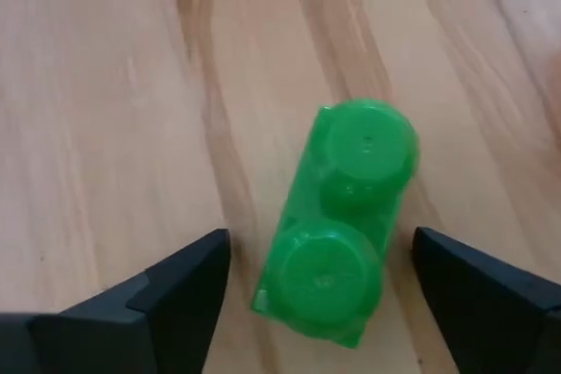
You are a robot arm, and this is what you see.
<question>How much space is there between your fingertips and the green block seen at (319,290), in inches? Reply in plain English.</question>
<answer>Measured at the fingertips, my distance to the green block seen at (319,290) is 1.2 inches.</answer>
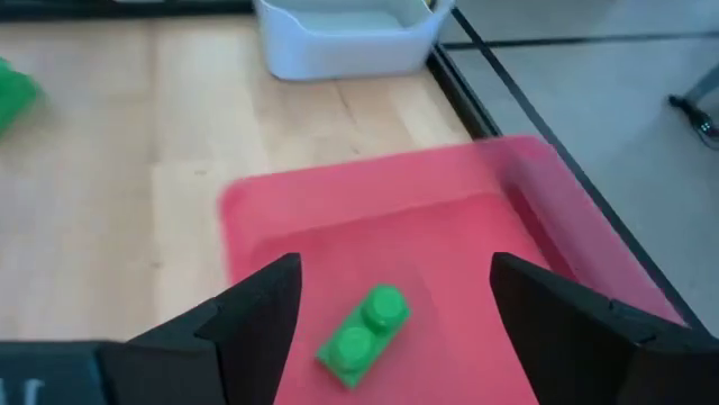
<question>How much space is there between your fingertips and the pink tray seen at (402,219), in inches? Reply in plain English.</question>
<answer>Measured at the fingertips, my distance to the pink tray seen at (402,219) is 7.2 inches.</answer>
